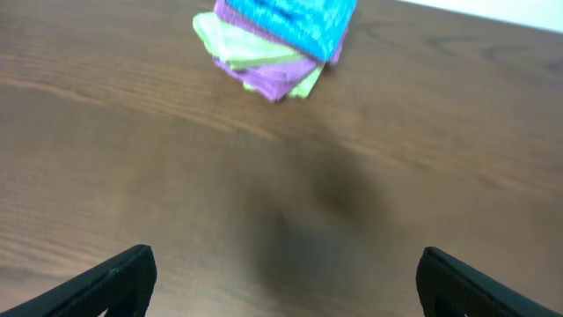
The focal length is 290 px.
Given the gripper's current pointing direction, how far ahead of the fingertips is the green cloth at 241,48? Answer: About 27.0 cm
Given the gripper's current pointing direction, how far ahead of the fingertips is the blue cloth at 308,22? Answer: About 26.8 cm
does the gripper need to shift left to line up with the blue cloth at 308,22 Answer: No
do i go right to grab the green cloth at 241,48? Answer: No
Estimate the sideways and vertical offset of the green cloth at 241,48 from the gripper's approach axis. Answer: 4.7 cm left; 4.2 cm up
